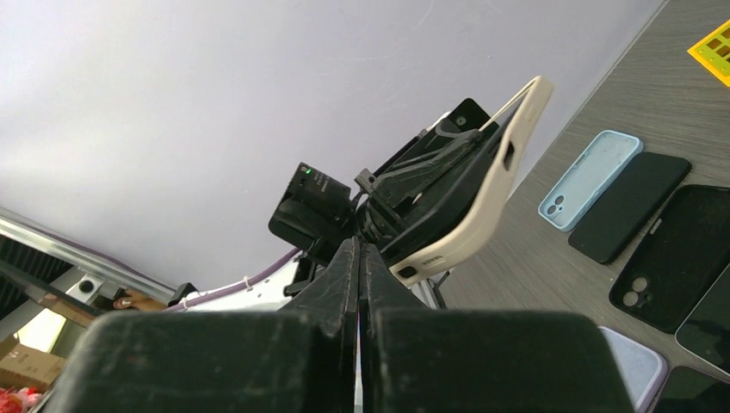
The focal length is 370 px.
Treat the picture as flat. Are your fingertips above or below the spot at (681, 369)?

above

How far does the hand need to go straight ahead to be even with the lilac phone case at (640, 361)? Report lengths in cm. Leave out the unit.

2.7

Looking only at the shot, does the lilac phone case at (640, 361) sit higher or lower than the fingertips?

lower

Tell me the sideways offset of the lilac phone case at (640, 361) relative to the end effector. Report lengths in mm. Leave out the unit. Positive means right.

261

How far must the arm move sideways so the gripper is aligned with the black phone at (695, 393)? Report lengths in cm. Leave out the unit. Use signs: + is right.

27.0

